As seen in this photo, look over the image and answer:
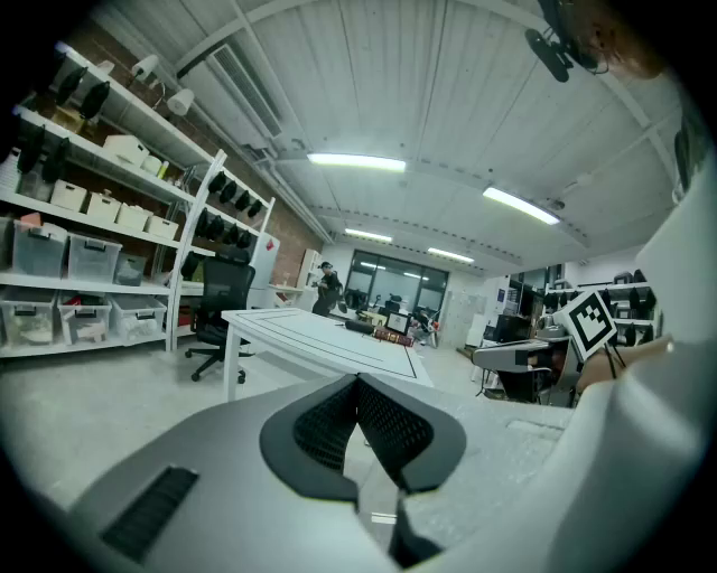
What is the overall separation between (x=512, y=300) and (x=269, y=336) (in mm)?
6868

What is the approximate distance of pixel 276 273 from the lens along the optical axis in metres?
3.745

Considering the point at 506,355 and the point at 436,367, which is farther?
the point at 436,367

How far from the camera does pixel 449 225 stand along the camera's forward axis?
129.45 inches

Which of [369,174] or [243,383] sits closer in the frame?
[243,383]

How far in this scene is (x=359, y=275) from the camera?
5.040 metres

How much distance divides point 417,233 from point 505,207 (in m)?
2.011

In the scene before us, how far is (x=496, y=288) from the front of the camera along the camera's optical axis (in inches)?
184.23

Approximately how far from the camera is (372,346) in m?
0.716

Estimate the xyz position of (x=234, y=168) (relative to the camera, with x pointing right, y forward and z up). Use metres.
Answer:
(-1.851, 1.911, 1.846)

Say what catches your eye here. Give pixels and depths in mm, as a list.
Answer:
- case (360,326): 917 mm

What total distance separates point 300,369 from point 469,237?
4.323 m

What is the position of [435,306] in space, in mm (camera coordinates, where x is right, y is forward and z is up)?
(2348, 4750, -504)

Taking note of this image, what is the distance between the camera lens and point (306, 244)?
484.1cm

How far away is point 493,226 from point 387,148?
2.489 metres

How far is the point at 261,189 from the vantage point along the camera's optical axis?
2.613 metres

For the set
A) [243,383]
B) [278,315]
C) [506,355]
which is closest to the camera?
[506,355]

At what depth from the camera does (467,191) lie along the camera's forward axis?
6.909 feet
